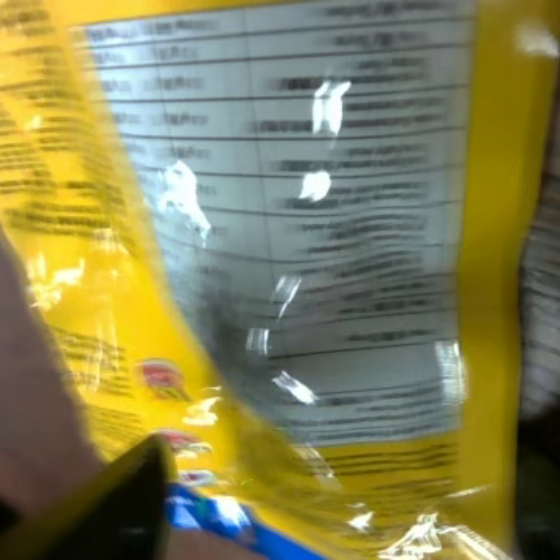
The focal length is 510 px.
sideways and up-down gripper shift to the printed packet ... left 0.012 metres / up 0.056 metres
